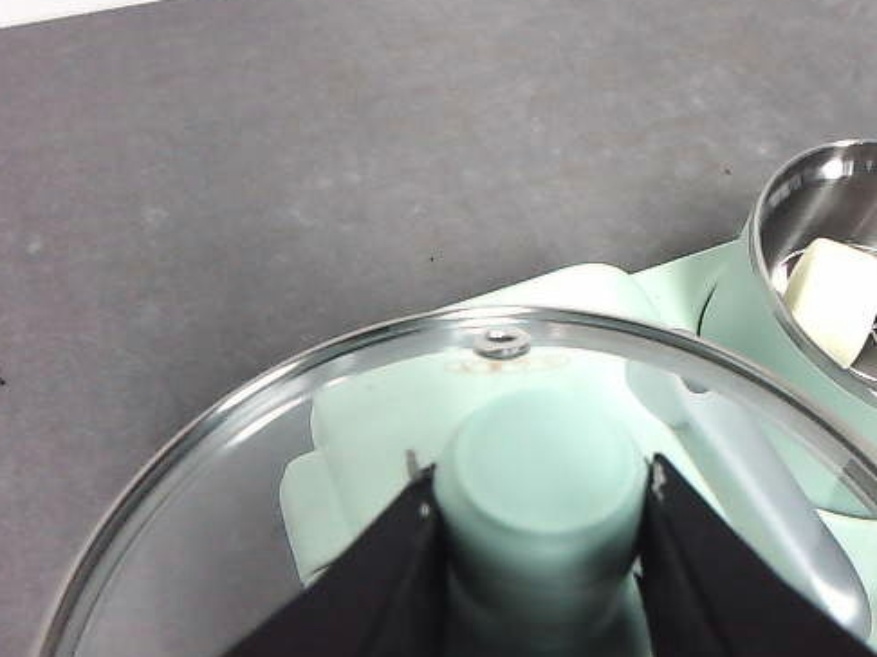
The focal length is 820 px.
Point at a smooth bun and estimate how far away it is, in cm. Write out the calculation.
Location: (832, 296)
Opposite edges: (791, 272), (874, 319)
Size in the image = √((874 - 791)² + (319 - 272)²) = 95 px
Actual size ≈ 4.1 cm
Depth = focal length × actual size / size in the image = 820 × 4.1 / 95 = 35.4 cm
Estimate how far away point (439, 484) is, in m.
0.105
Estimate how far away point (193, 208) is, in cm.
49.8
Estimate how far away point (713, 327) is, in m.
0.404
